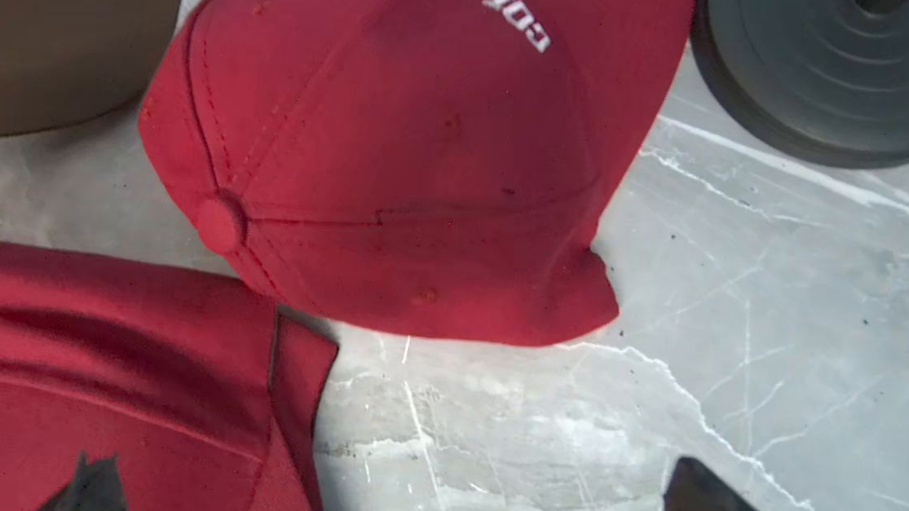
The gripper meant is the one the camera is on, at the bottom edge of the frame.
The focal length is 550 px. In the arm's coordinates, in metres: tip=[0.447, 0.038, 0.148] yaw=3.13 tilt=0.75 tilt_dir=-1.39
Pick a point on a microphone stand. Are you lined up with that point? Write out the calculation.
Microphone stand: pixel (853, 31)
Spot straight below the gripper: (451, 404)
Error right in the image ~ 0.156 m
Error up in the image ~ 0.132 m
Image right, in the arm's axes = (cos(yaw), sin(yaw)) = (cos(3.13), sin(3.13)) = (-1.000, 0.012)
Image up, in the arm's axes = (-sin(yaw), cos(yaw)) = (-0.012, -1.000)
Move = error right * image right + error up * image up = 0.156 * (-1.000, 0.012) + 0.132 * (-0.012, -1.000) = (-0.158, -0.130) m
New position = tip + move = (0.447, 0.038) + (-0.158, -0.130) = (0.289, -0.092) m
Length of the move = sqrt((-0.158)**2 + (-0.130)**2) = 0.205 m
Lined up (within 0.02 m)? 0.205 >= 0.02, so no
